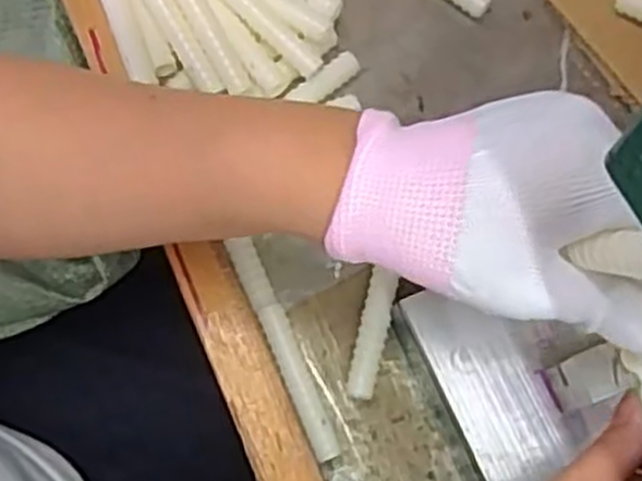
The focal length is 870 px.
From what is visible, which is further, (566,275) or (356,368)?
(356,368)

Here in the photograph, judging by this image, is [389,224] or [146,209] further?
[146,209]

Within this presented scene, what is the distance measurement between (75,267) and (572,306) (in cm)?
26.3

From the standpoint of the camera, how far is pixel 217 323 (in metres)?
0.42

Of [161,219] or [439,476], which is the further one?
[439,476]

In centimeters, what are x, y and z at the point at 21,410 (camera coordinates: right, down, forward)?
(-16.8, 9.5, 48.5)

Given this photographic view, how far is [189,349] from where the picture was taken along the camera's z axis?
505 millimetres

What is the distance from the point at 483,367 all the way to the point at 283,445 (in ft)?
0.33

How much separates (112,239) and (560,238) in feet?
0.59

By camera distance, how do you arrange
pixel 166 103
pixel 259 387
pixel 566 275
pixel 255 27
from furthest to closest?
pixel 255 27 > pixel 259 387 > pixel 166 103 > pixel 566 275

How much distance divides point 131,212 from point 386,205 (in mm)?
109

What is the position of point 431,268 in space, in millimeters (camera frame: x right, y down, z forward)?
(37, 9, 294)

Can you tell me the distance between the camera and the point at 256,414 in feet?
1.34

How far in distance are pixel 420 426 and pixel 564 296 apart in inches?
6.17

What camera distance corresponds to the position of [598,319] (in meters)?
0.30

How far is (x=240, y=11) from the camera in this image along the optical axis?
0.46m

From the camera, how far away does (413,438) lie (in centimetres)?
42.8

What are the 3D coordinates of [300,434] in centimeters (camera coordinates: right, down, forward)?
(-1.0, 9.2, 41.2)

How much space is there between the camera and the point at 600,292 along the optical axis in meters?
0.29

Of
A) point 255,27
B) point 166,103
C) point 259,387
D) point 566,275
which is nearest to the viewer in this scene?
point 566,275

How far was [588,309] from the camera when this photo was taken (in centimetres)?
29.6

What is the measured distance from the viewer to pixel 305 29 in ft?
1.52

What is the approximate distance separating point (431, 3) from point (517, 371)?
0.22 meters
